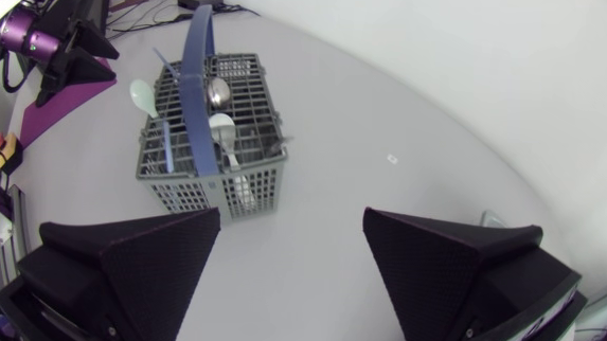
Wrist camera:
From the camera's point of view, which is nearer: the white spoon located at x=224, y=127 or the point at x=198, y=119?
the point at x=198, y=119
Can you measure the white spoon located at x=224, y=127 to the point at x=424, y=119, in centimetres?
45.3 cm
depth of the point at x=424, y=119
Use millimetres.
498 mm
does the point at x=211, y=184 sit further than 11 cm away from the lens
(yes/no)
yes
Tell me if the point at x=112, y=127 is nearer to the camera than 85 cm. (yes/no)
yes
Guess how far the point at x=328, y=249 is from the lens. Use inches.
11.8 in
